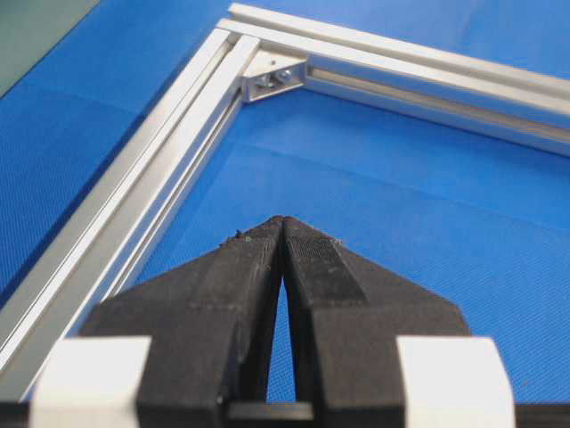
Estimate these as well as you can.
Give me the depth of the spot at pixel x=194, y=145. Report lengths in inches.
10.7 in.
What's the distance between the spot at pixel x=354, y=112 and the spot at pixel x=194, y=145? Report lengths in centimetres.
10.5 cm.
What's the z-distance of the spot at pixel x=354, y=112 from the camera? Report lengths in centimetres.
32.8 cm.
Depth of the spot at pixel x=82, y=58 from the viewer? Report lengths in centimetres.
34.7 cm.
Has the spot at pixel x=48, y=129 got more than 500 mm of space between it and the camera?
No.
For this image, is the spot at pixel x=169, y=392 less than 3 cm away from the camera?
No.
